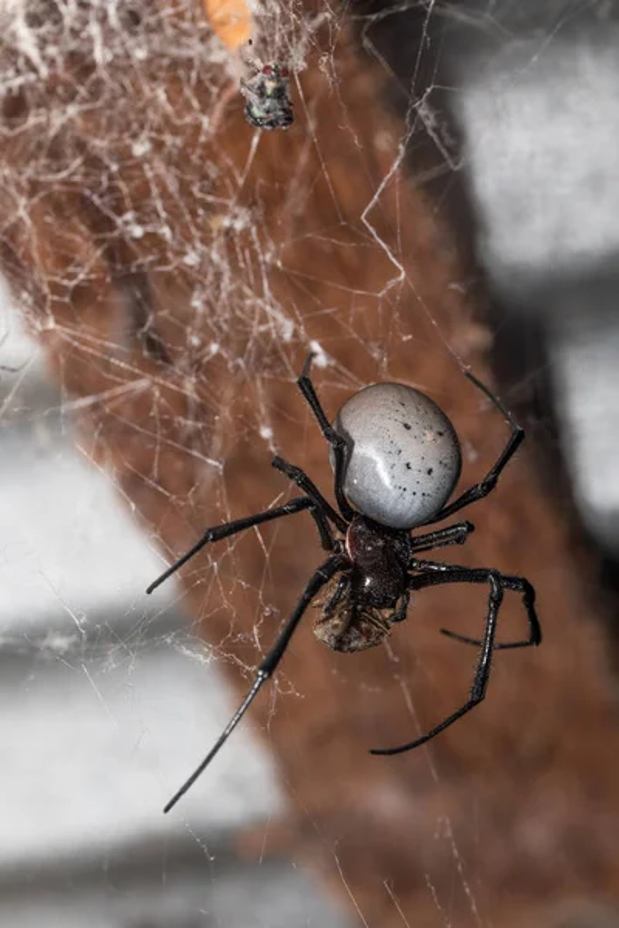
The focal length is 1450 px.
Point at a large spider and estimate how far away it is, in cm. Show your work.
Location: (379, 537)
Opposite edges: (169, 809), (466, 373)
Span in the image = sqrt((466 - 169)^2 + (809 - 373)^2) = 528 px
Actual span: about 5.2 cm
Depth = focal length * actual span / span in the image = 1450 * 5.2 / 528 = 14.3 cm
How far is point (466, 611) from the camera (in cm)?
19.2
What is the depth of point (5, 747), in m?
0.195
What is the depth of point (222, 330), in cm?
18.8
